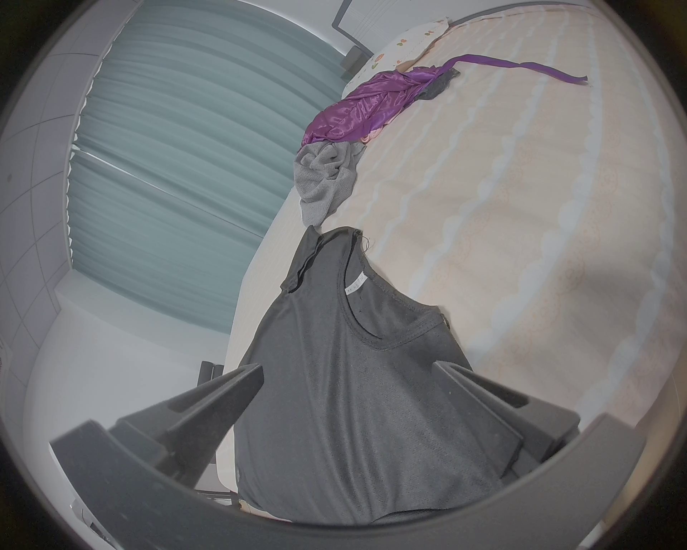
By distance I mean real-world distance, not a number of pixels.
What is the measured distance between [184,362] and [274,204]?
7.045ft

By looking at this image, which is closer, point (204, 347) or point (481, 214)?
point (481, 214)

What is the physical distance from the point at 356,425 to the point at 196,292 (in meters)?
2.387

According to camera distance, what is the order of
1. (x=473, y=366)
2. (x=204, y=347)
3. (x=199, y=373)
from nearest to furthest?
1. (x=473, y=366)
2. (x=199, y=373)
3. (x=204, y=347)

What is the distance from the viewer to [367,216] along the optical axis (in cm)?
26.7

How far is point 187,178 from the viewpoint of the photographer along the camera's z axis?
114.3 cm

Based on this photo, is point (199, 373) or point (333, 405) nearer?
point (333, 405)

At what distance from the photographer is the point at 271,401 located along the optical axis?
0.286m

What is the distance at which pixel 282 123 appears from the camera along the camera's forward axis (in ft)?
3.740

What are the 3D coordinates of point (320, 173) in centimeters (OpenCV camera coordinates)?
(-4.7, -21.0, 35.6)

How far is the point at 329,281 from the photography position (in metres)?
0.278

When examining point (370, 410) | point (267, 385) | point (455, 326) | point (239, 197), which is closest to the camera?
point (455, 326)

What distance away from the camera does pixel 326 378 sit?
20.0cm

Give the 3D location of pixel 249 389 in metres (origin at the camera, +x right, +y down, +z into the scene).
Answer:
(-0.046, 0.056, 0.075)

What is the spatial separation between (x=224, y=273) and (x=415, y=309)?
82.85 inches

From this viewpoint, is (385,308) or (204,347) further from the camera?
(204,347)

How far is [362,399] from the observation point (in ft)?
0.503

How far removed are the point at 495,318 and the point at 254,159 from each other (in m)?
1.686

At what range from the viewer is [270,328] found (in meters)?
0.415

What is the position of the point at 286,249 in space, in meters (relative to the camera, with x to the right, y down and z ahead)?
(-0.186, -0.083, 0.585)

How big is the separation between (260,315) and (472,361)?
0.561 m

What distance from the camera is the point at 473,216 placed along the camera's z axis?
13.4 cm

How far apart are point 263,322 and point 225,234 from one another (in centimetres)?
150.3
